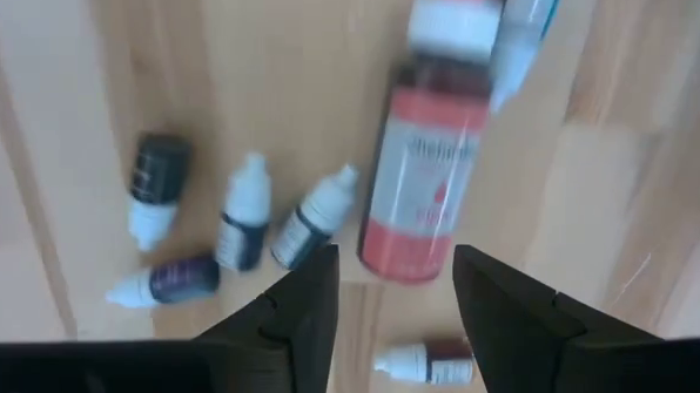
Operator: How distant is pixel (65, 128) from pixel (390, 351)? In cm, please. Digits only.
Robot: 17.7
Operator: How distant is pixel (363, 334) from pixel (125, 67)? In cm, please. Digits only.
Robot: 15.7
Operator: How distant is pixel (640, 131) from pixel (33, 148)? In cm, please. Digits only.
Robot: 24.5
